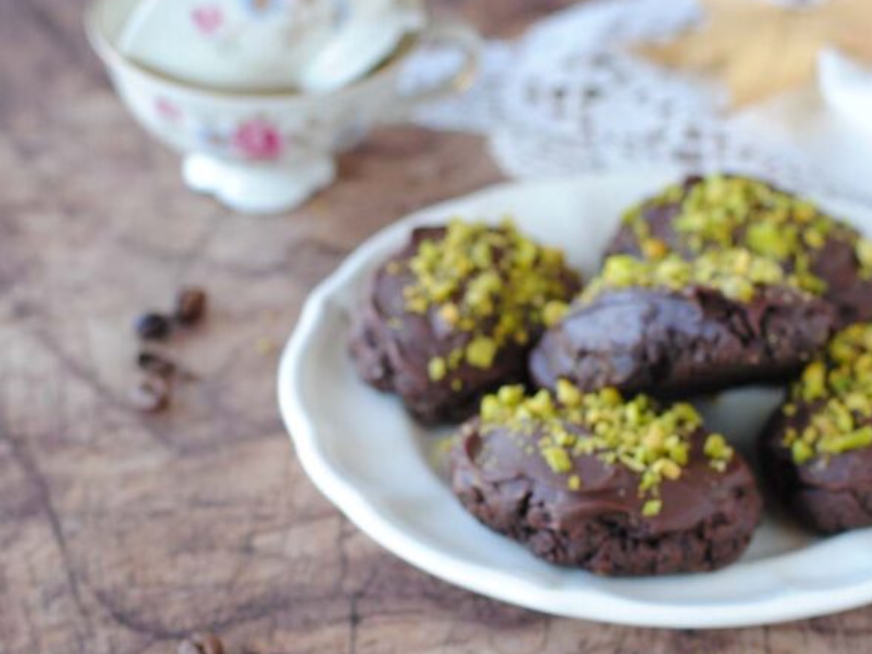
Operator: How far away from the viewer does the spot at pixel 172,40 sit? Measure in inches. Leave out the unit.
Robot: 24.9
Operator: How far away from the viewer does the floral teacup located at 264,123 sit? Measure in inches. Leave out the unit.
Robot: 25.3
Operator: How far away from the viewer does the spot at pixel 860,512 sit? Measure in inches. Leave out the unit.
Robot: 21.6
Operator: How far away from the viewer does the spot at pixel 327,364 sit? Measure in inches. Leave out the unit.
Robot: 23.2
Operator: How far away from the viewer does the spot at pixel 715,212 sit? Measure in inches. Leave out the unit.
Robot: 23.2
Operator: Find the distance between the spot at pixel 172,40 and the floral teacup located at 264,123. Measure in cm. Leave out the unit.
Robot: 3.2
